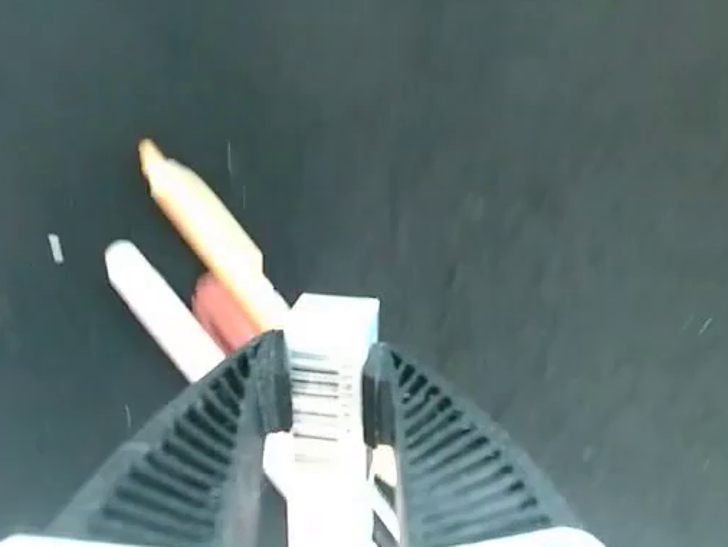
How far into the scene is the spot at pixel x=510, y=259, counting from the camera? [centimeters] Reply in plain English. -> The distance from the camera to the spot at pixel x=510, y=259 is 26.5 centimeters.
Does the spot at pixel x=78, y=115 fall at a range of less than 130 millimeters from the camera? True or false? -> False
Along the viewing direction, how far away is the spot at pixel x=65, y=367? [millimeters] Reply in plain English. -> The distance from the camera to the spot at pixel x=65, y=367 is 238 millimeters.
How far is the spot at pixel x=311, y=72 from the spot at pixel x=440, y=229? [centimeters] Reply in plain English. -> The spot at pixel x=440, y=229 lies at a distance from the spot at pixel x=311, y=72 of about 8.6 centimeters.
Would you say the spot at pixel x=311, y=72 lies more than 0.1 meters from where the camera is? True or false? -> True
